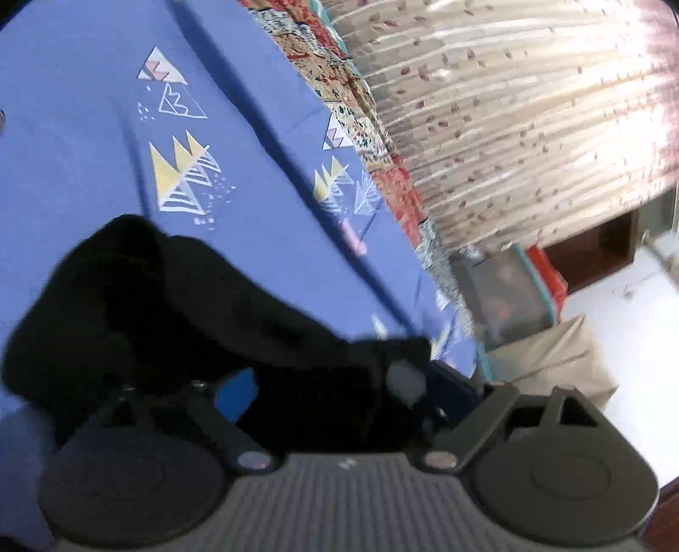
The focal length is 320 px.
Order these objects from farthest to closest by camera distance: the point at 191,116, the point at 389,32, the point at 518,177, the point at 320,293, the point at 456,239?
the point at 456,239
the point at 518,177
the point at 389,32
the point at 320,293
the point at 191,116

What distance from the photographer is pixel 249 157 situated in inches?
15.94

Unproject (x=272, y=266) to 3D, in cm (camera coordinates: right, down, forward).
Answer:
(-8.9, -3.3, 36.4)

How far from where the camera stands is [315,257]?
1.611 ft

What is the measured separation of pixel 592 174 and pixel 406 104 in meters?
1.051

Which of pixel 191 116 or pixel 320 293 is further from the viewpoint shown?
pixel 320 293

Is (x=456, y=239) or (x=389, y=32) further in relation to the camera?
(x=456, y=239)

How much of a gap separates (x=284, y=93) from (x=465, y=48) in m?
0.989

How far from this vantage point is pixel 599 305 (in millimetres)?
1651

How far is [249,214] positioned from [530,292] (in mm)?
1308

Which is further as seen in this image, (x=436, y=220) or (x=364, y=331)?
(x=436, y=220)

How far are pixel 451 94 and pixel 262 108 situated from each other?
102.9 cm

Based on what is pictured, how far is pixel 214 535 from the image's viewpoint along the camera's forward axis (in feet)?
0.124

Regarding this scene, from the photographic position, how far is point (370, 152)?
679mm

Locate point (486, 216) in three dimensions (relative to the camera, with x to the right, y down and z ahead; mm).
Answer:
(712, -405, 1480)

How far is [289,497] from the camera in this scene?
4.9 cm

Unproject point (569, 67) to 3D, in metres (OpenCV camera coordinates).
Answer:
(1.015, -1.038, 0.878)

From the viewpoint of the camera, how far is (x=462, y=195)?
142.4 cm

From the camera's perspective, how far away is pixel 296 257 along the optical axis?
43.0cm

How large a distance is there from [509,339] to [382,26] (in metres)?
1.357

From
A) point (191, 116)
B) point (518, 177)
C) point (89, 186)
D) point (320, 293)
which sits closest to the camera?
point (89, 186)

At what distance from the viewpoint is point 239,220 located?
336 mm

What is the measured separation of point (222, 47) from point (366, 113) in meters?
0.549
